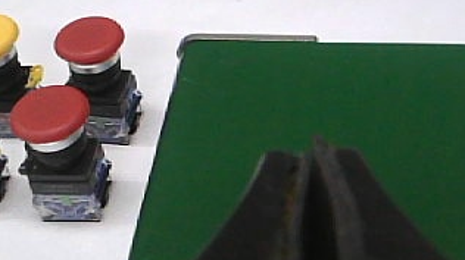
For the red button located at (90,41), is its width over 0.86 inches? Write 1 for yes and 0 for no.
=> 1
